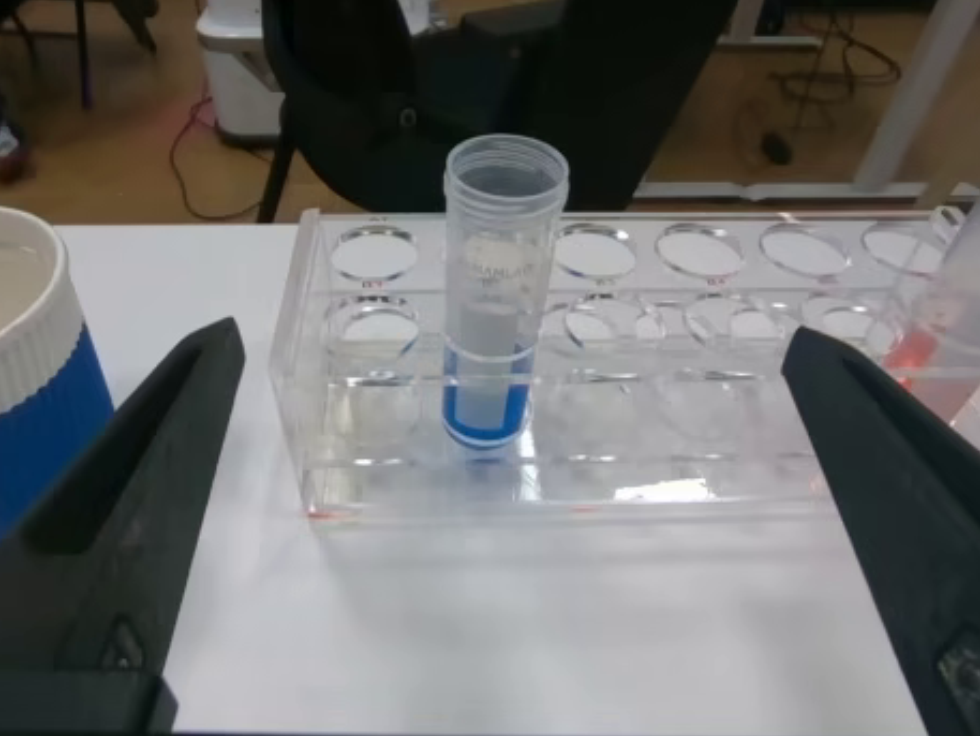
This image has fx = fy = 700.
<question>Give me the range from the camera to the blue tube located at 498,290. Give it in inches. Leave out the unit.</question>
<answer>6.9</answer>
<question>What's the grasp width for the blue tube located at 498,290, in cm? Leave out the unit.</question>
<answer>2.6</answer>
